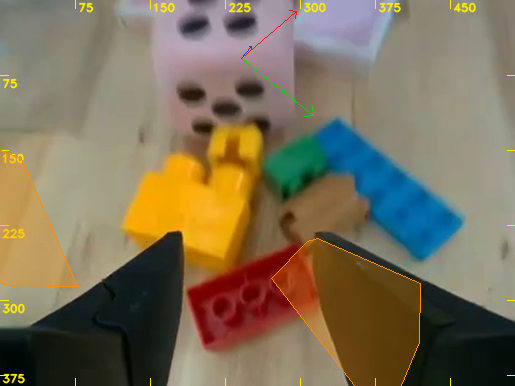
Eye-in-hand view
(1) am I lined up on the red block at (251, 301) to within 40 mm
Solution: no
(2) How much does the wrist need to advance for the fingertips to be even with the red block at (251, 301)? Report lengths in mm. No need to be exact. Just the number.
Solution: 71
